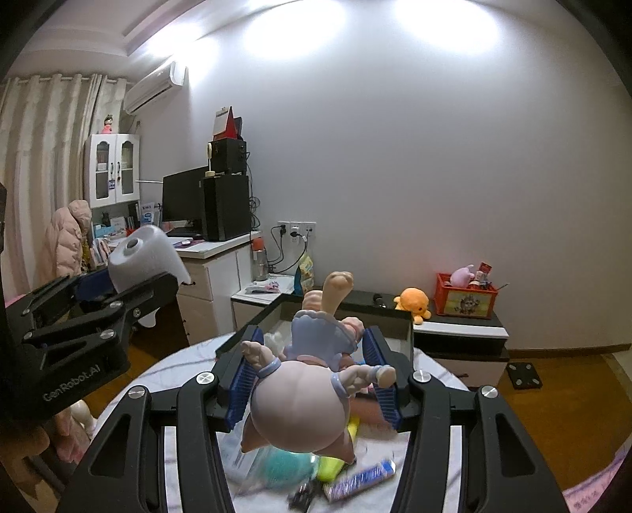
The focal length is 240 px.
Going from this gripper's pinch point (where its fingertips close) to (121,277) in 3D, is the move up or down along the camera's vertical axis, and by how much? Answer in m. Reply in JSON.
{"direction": "up", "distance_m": 0.033}

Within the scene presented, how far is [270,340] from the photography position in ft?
1.177

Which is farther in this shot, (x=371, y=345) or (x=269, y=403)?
(x=371, y=345)

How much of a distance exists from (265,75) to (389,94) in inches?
31.84

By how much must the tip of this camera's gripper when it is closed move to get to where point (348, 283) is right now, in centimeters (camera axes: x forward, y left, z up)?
(-2.0, -1.6, 3.1)

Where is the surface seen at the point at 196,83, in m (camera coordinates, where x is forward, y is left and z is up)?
(1.365, 0.931, 1.510)

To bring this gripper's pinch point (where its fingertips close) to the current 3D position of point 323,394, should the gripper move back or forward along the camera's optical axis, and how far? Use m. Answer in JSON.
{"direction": "back", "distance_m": 0.049}

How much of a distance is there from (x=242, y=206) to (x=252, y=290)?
0.496m

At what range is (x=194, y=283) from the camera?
1137 mm

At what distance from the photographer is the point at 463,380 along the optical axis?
0.962 m

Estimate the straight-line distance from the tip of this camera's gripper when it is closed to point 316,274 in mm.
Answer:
1376

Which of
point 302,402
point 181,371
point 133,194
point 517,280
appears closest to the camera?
point 302,402

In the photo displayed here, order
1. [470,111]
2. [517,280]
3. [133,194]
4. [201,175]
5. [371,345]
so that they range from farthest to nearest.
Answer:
1. [133,194]
2. [201,175]
3. [517,280]
4. [470,111]
5. [371,345]

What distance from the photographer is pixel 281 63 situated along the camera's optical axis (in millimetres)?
1140

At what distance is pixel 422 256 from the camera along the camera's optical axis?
4.133 feet

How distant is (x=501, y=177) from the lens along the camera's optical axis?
3.160ft

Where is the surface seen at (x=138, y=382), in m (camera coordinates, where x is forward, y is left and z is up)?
(0.296, 0.287, -0.185)

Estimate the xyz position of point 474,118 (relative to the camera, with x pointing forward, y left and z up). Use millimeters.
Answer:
(912, -893, 831)

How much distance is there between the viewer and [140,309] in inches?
4.03

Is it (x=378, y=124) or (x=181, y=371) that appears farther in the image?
(x=378, y=124)

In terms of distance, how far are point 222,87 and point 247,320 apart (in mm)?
1638

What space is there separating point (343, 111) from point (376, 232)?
72.3cm

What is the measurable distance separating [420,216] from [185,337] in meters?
1.771

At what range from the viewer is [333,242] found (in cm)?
140.8

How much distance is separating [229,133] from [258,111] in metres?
0.309

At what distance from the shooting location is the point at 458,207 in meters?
1.111

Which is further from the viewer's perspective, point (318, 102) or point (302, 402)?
point (318, 102)
